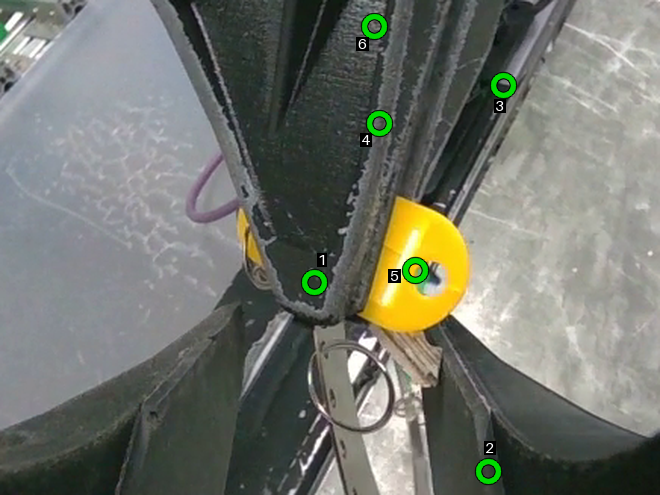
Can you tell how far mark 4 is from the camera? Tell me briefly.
Approximately 10.9 centimeters.
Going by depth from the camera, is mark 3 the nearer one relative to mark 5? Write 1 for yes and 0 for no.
0
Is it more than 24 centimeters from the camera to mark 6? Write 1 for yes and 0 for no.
0
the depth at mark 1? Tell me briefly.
Roughly 11.5 centimeters from the viewpoint.
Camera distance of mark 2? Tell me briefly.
I'd estimate 7.5 centimeters.
